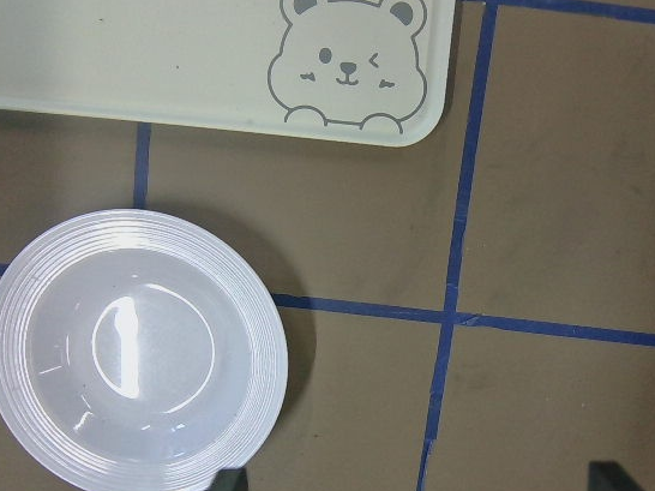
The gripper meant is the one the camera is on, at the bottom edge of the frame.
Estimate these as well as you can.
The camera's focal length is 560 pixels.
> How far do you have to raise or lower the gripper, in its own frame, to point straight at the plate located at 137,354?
1.3 inches down
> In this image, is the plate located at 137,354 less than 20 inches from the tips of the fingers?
Yes
